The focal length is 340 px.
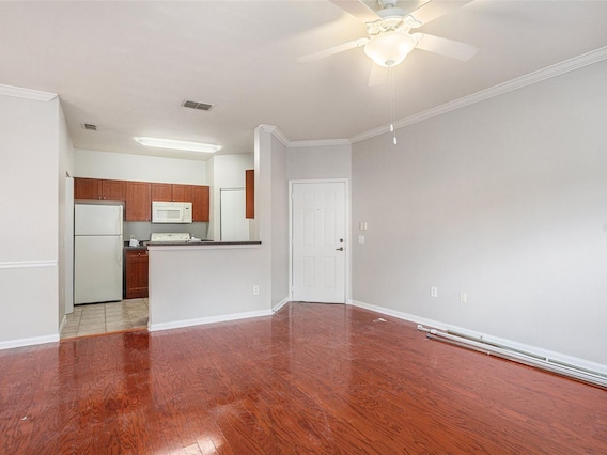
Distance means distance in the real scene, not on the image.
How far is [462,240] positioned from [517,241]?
1.94ft

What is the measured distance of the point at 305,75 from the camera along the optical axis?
122 inches

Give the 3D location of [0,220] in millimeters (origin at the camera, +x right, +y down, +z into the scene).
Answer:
(-3007, -70, 3302)

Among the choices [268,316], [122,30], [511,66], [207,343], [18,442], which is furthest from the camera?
[268,316]

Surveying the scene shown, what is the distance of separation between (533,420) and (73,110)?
206 inches

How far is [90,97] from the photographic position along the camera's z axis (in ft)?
11.7

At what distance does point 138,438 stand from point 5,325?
8.16ft

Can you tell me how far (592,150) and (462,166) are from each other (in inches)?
46.3

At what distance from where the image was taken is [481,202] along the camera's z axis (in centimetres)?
364

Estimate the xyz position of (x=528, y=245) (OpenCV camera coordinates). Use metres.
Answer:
(2.14, 0.17, 3.23)

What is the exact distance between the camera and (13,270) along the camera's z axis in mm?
3358

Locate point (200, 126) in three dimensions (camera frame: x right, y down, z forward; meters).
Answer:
(-1.43, -1.40, 4.64)

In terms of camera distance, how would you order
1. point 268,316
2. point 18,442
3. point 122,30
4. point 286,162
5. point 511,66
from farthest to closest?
point 286,162, point 268,316, point 511,66, point 122,30, point 18,442

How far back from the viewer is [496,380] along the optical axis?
2.69 metres

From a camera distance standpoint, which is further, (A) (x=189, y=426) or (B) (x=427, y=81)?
(B) (x=427, y=81)

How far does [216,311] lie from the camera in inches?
171

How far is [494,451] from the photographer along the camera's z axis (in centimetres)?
183

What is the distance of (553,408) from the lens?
2.27m

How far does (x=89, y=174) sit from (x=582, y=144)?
6815 millimetres

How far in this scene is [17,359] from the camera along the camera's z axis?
10.1 feet

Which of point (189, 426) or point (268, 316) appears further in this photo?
point (268, 316)

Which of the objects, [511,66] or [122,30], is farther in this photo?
[511,66]

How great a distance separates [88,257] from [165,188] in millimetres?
1771
